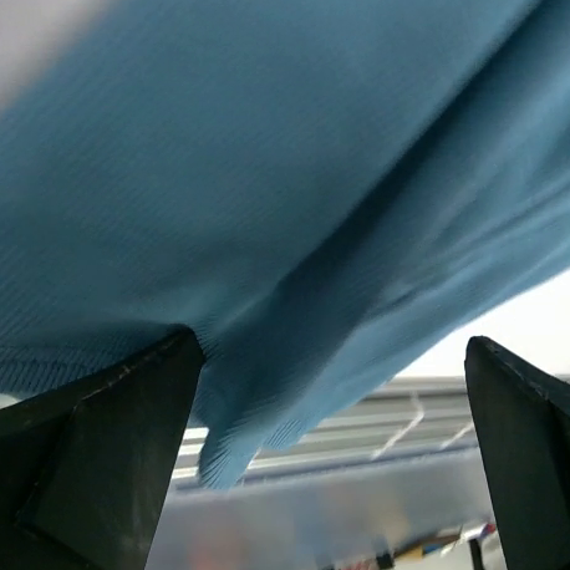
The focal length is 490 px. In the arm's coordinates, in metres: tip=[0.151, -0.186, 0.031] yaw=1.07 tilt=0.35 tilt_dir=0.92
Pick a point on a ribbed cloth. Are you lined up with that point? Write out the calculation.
Ribbed cloth: pixel (313, 176)
Where the gripper would land: (328, 344)
Offset right in the image ≈ 0.003 m
Offset up in the image ≈ 0.052 m
Image right, in the arm's axes = (cos(yaw), sin(yaw)) = (cos(1.07), sin(1.07)) = (0.480, 0.877)
Image up, in the arm's axes = (-sin(yaw), cos(yaw)) = (-0.877, 0.480)
Move = offset right × image right + offset up × image up = 0.003 × (0.480, 0.877) + 0.052 × (-0.877, 0.480) = (-0.044, 0.028) m
New position = tip + move = (0.151, -0.186) + (-0.044, 0.028) = (0.107, -0.158) m
Distance to move = √((-0.044)² + 0.028²) = 0.052 m
Lined up (within 0.02 m)? 0.052 ≥ 0.02, so no
